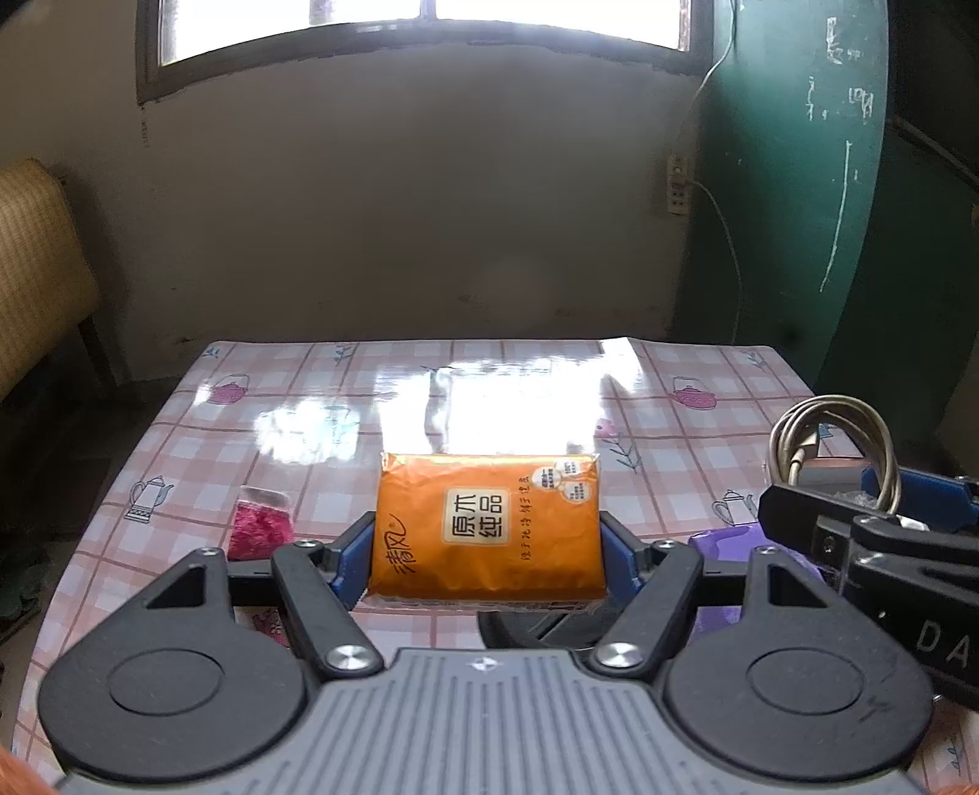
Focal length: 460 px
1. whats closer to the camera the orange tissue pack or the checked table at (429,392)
orange tissue pack
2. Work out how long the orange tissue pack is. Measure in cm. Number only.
6.5
